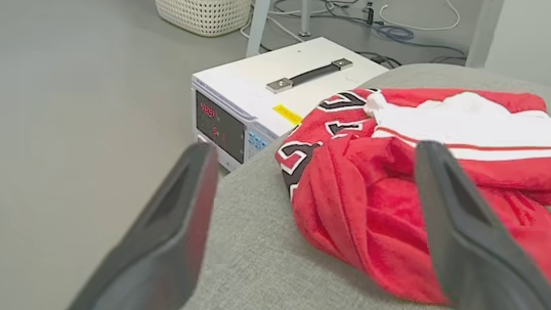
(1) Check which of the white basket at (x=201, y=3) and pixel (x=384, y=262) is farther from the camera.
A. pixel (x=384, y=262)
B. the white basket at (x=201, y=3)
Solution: B
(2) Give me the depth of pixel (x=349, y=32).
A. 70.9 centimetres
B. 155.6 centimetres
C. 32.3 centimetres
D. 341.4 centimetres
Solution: B
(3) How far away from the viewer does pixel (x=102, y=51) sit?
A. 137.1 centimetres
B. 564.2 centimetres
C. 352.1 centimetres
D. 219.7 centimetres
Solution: A
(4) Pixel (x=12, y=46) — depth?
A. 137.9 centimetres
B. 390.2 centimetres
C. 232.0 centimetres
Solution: A
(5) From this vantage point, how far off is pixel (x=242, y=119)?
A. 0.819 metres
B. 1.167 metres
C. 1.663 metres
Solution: A
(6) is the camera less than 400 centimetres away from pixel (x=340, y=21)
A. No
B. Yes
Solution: B
